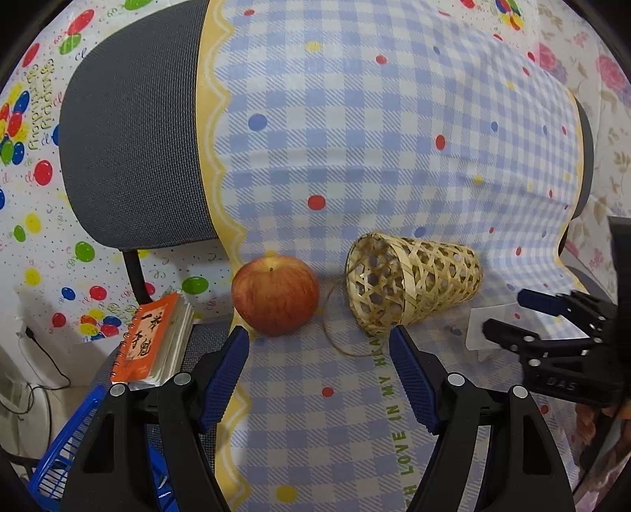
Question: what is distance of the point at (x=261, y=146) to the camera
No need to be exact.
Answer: 0.17 m

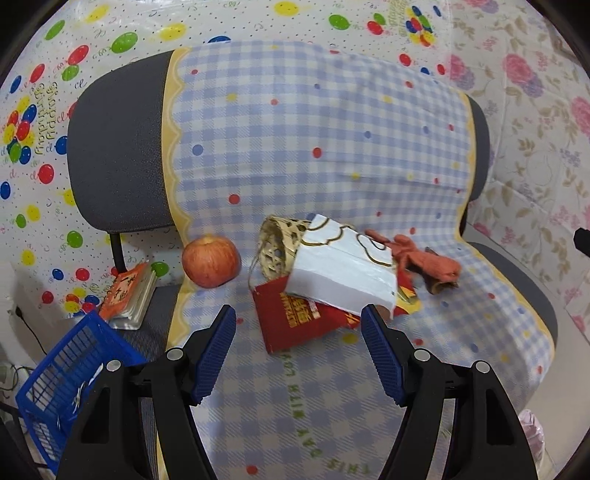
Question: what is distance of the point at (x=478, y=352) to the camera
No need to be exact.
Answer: 0.20 m

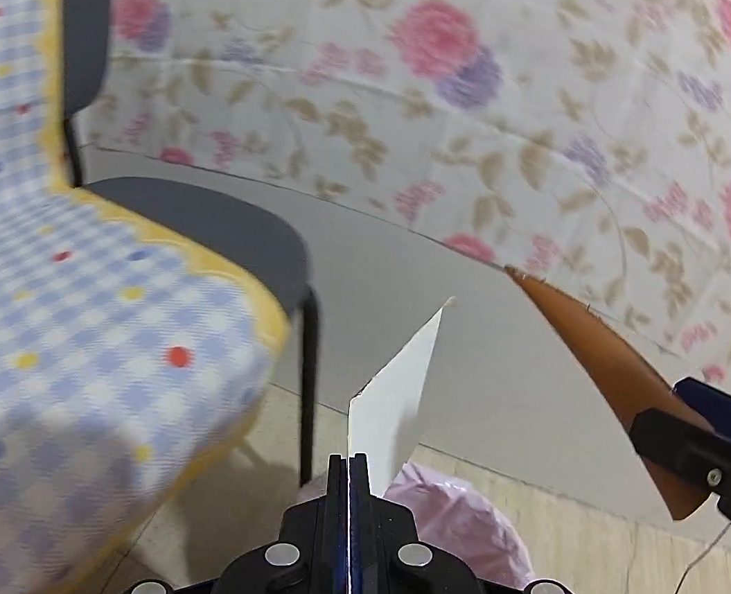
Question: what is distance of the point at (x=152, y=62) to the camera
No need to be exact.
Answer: 0.57 m

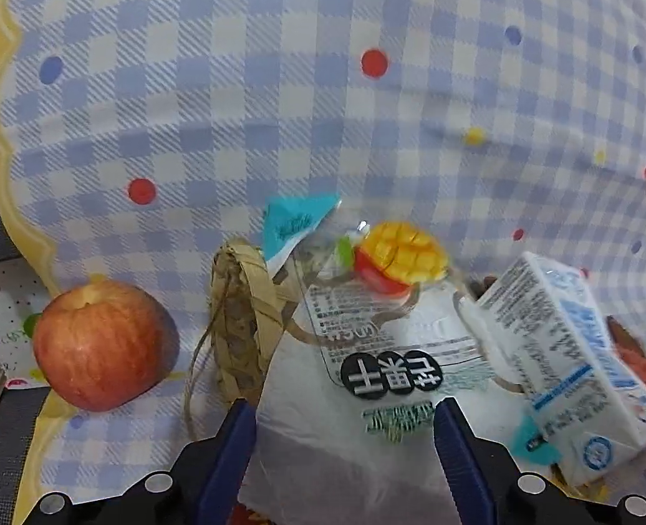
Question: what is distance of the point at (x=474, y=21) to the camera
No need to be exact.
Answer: 0.16 m

